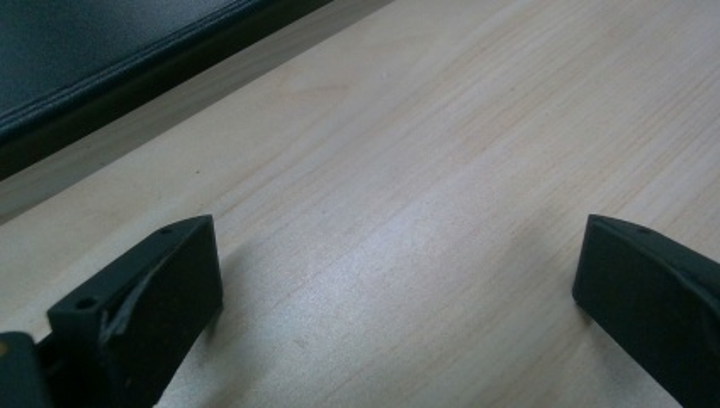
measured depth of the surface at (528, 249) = 113 mm
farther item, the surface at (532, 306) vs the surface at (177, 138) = the surface at (177, 138)
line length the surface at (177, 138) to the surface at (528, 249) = 124 mm
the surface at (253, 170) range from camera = 125 mm
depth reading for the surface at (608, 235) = 78 mm
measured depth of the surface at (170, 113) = 137 mm
